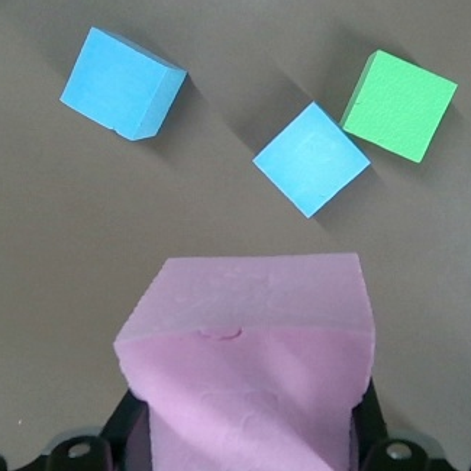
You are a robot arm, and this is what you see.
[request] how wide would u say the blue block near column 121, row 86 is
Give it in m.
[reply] Close to 0.075 m.
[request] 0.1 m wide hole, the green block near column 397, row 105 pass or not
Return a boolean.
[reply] True
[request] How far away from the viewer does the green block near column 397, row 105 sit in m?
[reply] Looks like 0.390 m.
